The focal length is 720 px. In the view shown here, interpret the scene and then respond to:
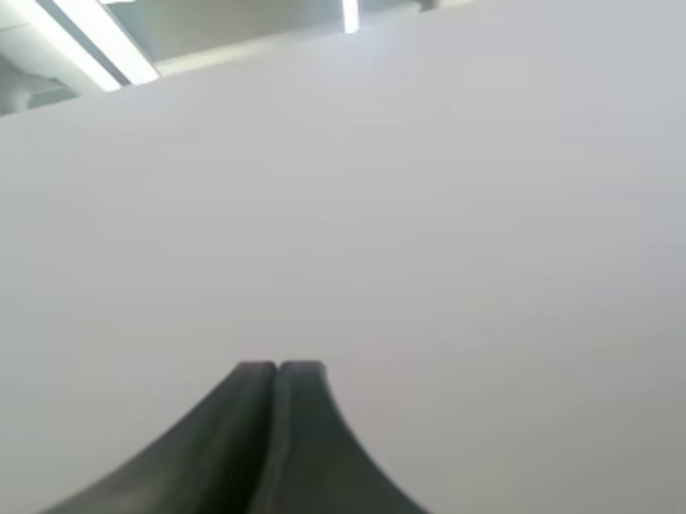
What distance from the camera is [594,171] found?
1.657ft

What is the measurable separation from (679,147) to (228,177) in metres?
0.325

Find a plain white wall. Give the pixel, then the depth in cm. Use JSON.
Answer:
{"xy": [590, 251], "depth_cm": 50.1}

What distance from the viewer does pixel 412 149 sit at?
516mm

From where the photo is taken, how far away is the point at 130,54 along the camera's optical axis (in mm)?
3065

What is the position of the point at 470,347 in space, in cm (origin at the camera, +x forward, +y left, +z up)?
(50.1, -8.8, -6.3)

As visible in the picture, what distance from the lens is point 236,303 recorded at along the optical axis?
0.517 m

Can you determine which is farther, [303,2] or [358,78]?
[303,2]

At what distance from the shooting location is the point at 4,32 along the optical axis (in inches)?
131.07

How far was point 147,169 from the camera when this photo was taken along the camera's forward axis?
1.756 feet

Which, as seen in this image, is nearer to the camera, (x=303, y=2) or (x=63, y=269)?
(x=63, y=269)

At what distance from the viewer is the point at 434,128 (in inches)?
20.31

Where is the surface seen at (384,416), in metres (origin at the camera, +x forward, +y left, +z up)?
(0.501, -0.029, -0.110)

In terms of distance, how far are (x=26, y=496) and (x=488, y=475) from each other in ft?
1.054

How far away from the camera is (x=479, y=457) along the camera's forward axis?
1.626 ft

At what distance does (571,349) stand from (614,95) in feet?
0.605

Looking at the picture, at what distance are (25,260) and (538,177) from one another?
1.248ft
